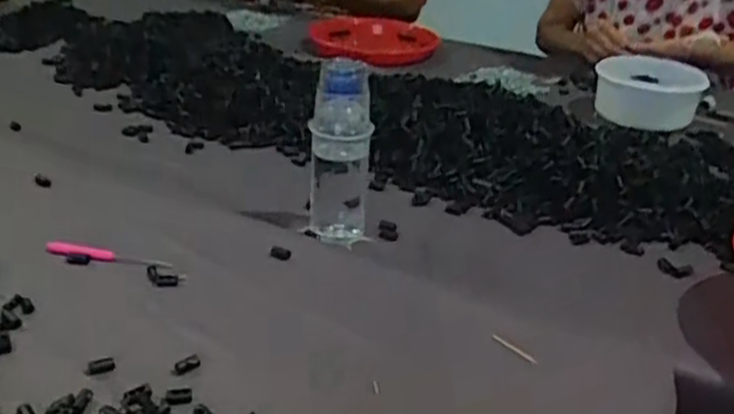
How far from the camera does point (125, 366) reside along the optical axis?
1.850 ft

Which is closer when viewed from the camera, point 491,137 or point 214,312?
point 214,312

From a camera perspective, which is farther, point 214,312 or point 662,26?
point 662,26

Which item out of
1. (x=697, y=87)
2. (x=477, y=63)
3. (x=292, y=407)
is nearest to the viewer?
(x=292, y=407)

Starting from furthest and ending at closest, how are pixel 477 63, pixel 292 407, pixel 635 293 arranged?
pixel 477 63 > pixel 635 293 > pixel 292 407

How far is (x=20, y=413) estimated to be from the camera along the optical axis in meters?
0.502

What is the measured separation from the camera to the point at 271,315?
0.629 meters

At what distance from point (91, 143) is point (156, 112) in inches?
4.75

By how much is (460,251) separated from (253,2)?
0.899m

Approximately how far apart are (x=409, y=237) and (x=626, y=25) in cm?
78.4

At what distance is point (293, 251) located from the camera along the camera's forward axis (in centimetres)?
72.4

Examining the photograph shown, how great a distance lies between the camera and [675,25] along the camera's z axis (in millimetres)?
1320

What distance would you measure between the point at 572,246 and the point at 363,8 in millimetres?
798

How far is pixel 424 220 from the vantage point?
83.8 cm

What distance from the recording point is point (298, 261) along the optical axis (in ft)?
2.338

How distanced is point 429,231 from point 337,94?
0.660ft

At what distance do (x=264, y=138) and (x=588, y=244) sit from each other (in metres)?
0.457

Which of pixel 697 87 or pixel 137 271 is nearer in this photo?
pixel 137 271

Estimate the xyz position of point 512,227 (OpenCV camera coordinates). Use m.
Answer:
(0.160, 0.022, 0.821)

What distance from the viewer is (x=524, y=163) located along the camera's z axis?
884 mm

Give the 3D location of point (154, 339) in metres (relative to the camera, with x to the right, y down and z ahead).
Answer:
(-0.171, 0.107, 0.599)

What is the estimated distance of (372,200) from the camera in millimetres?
830

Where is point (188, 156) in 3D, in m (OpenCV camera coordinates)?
(-0.235, -0.066, 0.980)
